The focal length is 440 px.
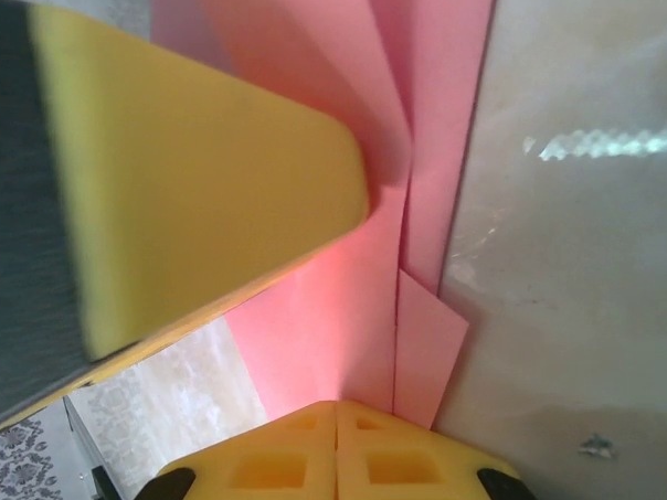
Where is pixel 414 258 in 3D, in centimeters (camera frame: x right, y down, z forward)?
(1.3, 0.1, 7.1)

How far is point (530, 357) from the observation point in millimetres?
59

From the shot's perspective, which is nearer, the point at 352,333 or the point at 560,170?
the point at 560,170

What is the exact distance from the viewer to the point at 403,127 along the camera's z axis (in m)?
0.065

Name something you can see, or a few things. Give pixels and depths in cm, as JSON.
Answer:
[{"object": "paper", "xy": [337, 320], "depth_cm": 8.8}]

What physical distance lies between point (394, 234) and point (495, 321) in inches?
0.82

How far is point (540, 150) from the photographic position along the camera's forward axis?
0.173 ft

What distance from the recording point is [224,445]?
0.070 metres

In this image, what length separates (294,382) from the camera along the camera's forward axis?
0.107 meters

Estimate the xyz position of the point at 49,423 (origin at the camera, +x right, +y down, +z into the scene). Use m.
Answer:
(-0.392, 0.239, 0.591)

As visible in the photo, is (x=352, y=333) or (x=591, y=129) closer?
(x=591, y=129)

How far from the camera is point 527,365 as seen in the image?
0.196 ft

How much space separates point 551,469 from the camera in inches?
2.36

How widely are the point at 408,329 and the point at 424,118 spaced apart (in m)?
0.035

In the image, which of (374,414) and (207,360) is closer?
(374,414)

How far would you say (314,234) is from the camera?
0.058 meters

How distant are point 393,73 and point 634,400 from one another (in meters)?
0.053

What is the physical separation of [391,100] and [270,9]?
33 millimetres
